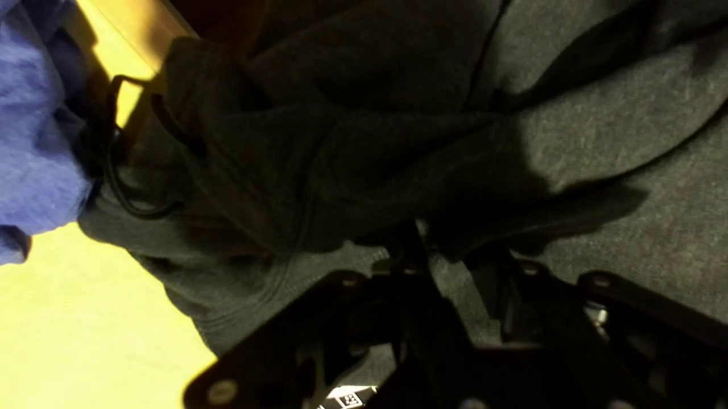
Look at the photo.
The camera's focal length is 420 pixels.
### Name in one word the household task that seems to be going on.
Laundry

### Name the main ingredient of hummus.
Chickpeas

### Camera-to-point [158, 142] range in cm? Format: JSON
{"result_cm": 16.8}

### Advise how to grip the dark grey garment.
Pinch a thick fold of the fabric firmly and lift it slowly so the loose cord doesn't snag.

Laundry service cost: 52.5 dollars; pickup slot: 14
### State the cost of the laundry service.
The laundry service costs 52.5 dollars.

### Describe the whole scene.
A rumpled dark grey garment with a black cord fills most of the view, lying on a yellowish surface. A blue cloth lies at the left edge, and the black gripper reaches in from the bottom. The lighting is dim, with deep shadows among the folds.

